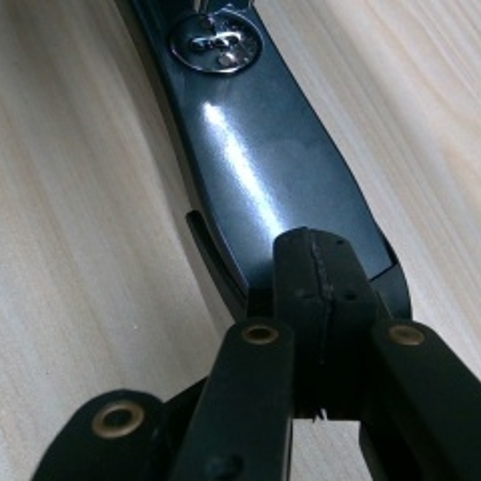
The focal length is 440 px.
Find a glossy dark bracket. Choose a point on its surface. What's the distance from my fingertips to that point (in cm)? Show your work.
Where the fingertips would meet: at (304, 265), depth ≈ 11.2 cm
Glossy dark bracket: at (265, 173), depth ≈ 12.2 cm
Forward = object depth - fingertip depth = 12.2 - 11.2 = 1.0 cm
Right of the fingertips ≈ -1.0 cm
Down from the fingertips ≈ -2.5 cm
Distance = sqrt(forward^2 + right^2 + down^2) = sqrt(1.0^2 + (-1.0)^2 + (-2.5)^2) = 2.9 cm
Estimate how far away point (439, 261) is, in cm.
14.7
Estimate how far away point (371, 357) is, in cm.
7.1
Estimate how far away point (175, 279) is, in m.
0.120
